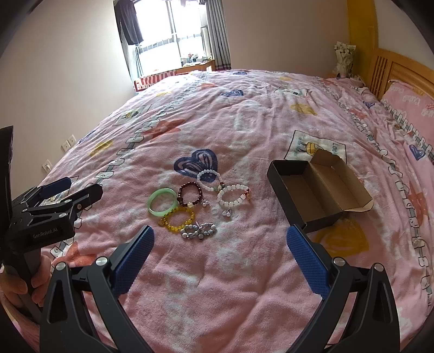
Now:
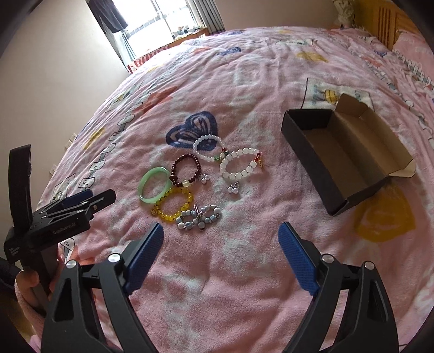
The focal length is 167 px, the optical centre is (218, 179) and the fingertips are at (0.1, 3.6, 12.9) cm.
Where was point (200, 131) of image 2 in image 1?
[203, 165]
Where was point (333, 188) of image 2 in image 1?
[298, 218]
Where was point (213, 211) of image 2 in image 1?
[210, 227]
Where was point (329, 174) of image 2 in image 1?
[295, 207]
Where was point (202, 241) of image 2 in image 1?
[200, 248]
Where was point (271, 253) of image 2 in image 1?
[252, 259]
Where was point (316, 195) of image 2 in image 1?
[286, 223]
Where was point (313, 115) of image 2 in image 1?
[292, 165]
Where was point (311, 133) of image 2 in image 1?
[288, 178]
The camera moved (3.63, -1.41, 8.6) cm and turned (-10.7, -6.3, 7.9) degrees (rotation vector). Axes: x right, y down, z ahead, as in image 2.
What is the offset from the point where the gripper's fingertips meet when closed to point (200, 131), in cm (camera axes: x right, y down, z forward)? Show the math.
Match in image 1: (203, 165)
Lens distortion: too large to triangulate
Depth by eye ≈ 33.4 cm
Right of the camera ≈ -3.9 cm
Down from the camera ≈ -9.7 cm
Offset = (right, down, depth) − fingertips = (-3.9, -9.7, 33.4) − (0.1, 3.6, 12.9) = (-4.0, -13.3, 20.5) cm
Would closing now pinch that exact spot? no
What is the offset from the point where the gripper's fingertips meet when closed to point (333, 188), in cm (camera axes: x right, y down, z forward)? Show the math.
Match in image 1: (298, 218)
Lens distortion: too large to triangulate
Depth by eye ≈ 14.4 cm
Right of the camera ≈ 12.0 cm
Down from the camera ≈ 1.0 cm
Offset = (right, down, depth) − fingertips = (12.0, 1.0, 14.4) − (0.1, 3.6, 12.9) = (11.9, -2.6, 1.5) cm
Would closing now pinch that exact spot? no
